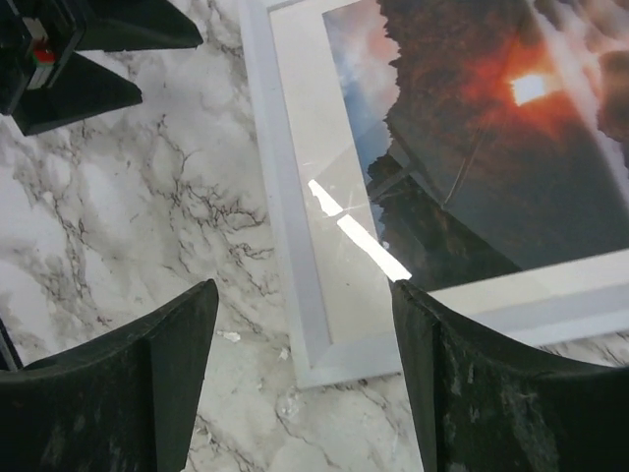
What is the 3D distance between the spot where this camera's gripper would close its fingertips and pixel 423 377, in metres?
0.058

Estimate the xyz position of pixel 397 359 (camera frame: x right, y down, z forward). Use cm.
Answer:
(5.1, 7.7, 24.4)

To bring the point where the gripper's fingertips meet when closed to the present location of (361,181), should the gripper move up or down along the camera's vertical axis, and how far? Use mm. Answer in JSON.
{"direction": "up", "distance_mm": 62}

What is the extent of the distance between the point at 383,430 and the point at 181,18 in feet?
0.911

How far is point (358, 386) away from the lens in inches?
10.03

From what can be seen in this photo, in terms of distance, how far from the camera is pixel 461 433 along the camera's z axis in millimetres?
78

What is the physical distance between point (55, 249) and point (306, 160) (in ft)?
0.773

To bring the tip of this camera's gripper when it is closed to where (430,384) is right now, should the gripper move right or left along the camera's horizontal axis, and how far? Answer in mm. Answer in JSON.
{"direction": "right", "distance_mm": 35}

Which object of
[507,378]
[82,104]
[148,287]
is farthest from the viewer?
[148,287]

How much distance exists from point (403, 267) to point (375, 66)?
0.542 ft

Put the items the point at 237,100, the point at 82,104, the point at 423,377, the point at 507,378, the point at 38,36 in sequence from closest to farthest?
1. the point at 507,378
2. the point at 423,377
3. the point at 38,36
4. the point at 82,104
5. the point at 237,100

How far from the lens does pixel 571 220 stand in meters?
0.246

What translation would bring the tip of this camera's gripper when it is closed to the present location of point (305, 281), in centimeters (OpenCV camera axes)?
(-0.3, 1.1, 12.6)

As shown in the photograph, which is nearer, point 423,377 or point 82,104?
point 423,377

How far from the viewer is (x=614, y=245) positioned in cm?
23.7

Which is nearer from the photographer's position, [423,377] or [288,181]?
[423,377]

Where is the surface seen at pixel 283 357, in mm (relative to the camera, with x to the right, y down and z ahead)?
(-24, 83, 270)

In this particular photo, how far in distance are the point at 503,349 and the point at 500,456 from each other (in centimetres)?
2.1

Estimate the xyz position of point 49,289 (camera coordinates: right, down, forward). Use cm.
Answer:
(-23.0, 4.3, 32.6)

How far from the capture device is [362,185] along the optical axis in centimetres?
28.4

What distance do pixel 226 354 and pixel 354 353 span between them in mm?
96

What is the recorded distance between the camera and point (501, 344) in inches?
3.28

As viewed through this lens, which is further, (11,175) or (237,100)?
(11,175)

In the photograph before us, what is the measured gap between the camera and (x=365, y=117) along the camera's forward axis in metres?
0.298

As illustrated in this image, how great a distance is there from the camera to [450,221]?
0.263 m

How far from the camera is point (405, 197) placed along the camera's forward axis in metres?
0.274

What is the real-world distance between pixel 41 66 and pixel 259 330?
0.652 feet
